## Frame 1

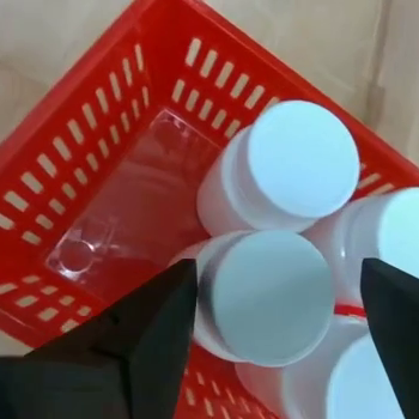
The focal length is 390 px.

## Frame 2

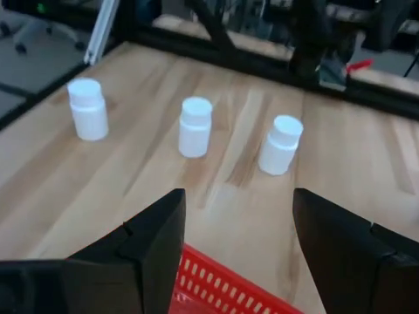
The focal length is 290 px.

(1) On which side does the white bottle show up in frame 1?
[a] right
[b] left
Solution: a
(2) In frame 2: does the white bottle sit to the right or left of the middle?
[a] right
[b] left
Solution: a
